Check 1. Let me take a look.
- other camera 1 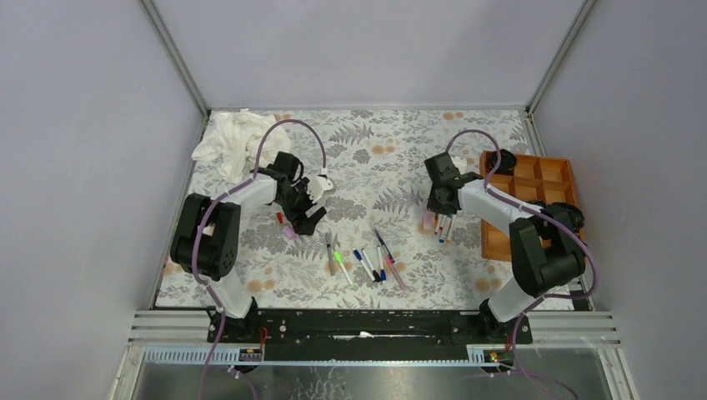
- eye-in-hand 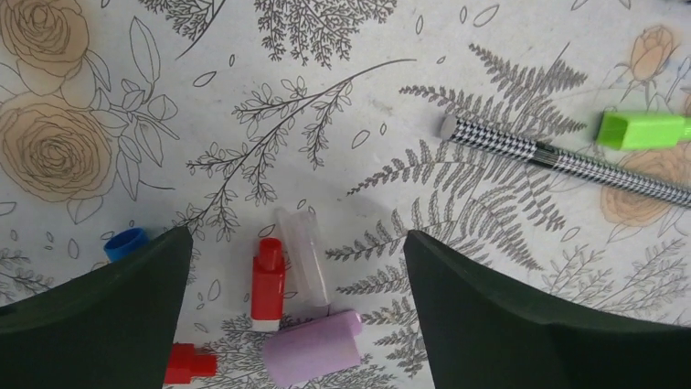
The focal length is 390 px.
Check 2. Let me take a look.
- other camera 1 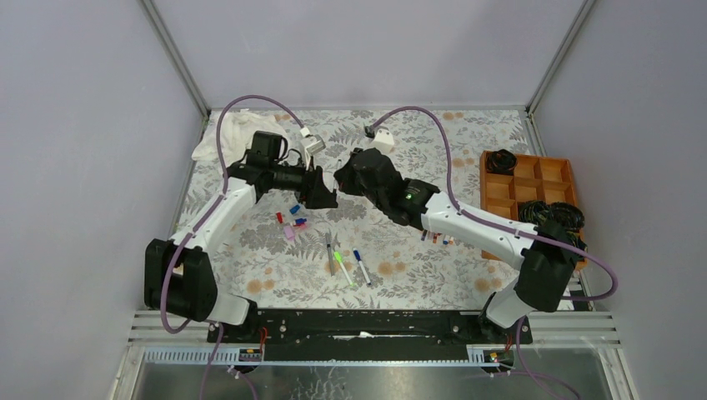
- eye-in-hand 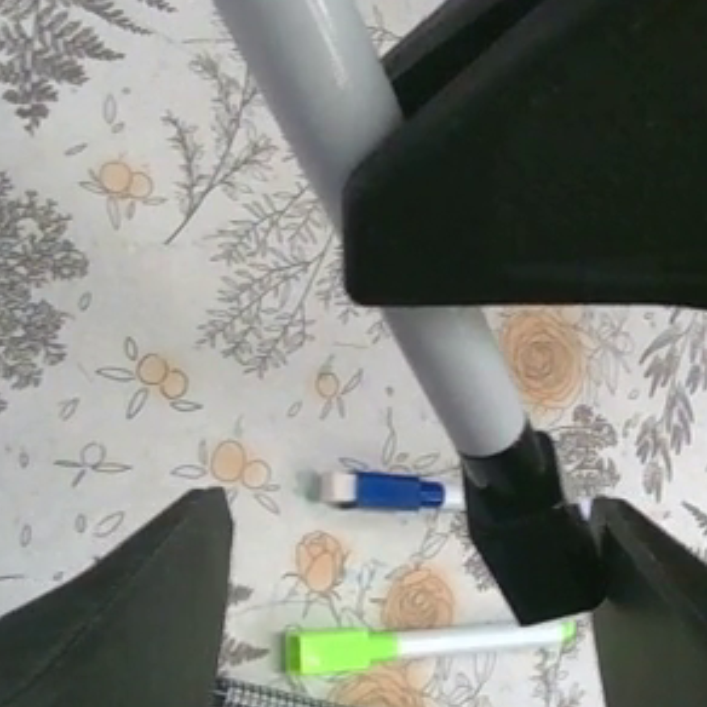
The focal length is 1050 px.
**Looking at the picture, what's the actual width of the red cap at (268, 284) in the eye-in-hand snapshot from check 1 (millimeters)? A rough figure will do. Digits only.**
13

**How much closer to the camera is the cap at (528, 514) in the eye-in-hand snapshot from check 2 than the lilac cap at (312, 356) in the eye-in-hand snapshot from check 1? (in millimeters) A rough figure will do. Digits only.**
35

